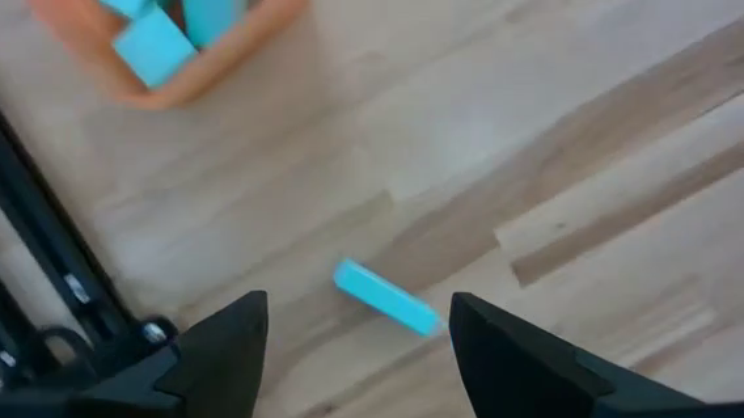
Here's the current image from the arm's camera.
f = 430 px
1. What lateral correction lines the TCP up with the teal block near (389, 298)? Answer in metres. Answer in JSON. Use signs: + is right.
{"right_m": 0.024}
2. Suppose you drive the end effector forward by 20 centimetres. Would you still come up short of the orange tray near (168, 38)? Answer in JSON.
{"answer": false}
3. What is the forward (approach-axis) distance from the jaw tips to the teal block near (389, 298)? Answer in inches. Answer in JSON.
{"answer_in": 4.6}
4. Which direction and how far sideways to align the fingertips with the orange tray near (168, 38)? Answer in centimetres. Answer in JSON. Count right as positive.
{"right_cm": -9.0}
